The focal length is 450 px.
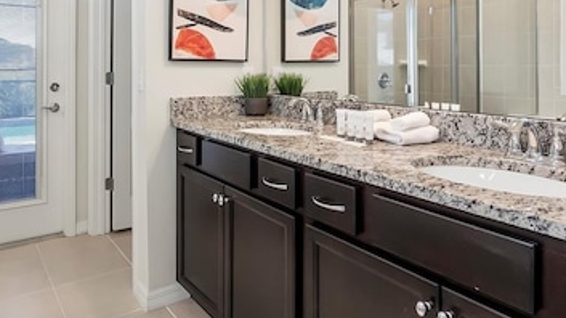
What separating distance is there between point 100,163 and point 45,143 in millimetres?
385

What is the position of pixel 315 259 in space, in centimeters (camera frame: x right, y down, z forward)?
(9, 29, 140)

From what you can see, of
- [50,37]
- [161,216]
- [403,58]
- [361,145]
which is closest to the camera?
[361,145]

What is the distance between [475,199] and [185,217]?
1472 mm

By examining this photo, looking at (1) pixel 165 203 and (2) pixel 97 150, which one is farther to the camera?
(2) pixel 97 150

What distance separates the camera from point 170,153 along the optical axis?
2.19 metres

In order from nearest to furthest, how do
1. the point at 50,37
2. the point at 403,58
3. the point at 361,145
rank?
the point at 361,145 < the point at 403,58 < the point at 50,37

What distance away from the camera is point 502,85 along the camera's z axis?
5.11ft

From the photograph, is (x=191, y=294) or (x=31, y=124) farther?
(x=31, y=124)

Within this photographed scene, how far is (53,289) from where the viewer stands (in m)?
2.34

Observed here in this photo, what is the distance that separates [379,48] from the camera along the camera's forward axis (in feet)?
6.46

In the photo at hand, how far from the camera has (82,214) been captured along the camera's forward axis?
309cm

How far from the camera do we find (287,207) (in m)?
1.49

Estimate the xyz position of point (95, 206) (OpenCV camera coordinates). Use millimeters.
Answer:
(-1293, 322, 3048)

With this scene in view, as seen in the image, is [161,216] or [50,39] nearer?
[161,216]

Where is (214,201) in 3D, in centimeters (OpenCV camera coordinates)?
(-29, 17, 188)

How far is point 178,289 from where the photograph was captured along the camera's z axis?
2.31m

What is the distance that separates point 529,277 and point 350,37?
57.9 inches

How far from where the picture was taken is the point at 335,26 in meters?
2.20

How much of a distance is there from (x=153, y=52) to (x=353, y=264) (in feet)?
4.47

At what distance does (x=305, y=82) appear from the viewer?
7.80 feet

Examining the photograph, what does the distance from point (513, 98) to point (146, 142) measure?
1499 millimetres

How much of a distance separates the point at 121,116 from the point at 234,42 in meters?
1.17
